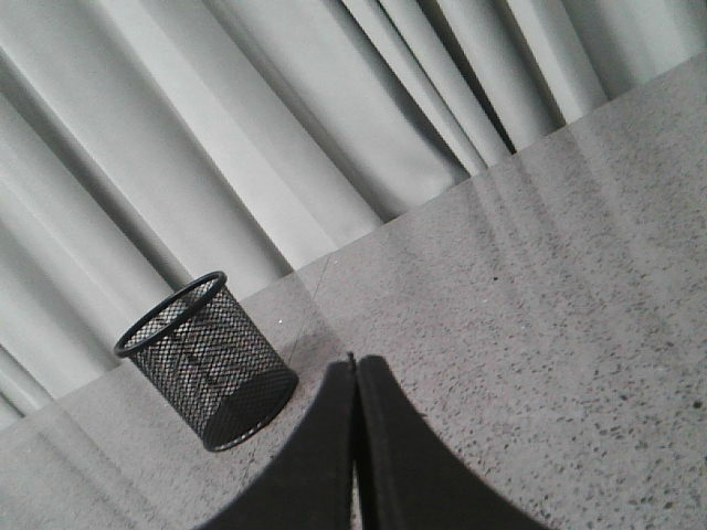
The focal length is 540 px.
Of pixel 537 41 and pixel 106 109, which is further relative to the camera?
pixel 106 109

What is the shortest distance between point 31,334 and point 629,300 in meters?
0.787

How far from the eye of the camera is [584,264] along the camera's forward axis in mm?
319

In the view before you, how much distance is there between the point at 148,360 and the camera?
34.8cm

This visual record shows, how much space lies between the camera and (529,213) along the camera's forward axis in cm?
42.6

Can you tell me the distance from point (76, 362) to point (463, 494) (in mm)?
843

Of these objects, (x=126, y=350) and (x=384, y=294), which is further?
(x=384, y=294)

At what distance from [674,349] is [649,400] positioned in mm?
29

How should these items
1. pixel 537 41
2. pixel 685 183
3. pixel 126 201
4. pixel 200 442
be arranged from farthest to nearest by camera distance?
pixel 126 201 → pixel 537 41 → pixel 200 442 → pixel 685 183

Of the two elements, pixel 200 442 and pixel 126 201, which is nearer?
pixel 200 442

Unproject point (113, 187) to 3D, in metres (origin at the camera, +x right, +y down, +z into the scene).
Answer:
(-0.312, -0.085, 0.695)

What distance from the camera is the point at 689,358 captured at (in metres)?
0.218

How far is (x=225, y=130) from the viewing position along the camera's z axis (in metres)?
0.618

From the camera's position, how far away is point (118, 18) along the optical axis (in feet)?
1.937

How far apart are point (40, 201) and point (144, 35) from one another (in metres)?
0.243

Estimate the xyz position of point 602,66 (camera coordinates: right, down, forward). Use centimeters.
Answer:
(25.9, -19.8, 57.8)

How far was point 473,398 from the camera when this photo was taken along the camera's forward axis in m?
0.272

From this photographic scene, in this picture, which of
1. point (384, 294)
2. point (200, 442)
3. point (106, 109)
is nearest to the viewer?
point (200, 442)

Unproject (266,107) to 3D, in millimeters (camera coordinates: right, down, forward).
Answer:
(-102, -163, 607)

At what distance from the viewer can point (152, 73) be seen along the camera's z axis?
612mm

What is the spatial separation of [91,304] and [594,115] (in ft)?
2.262

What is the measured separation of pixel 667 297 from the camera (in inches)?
10.06

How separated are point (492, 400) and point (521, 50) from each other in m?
0.438
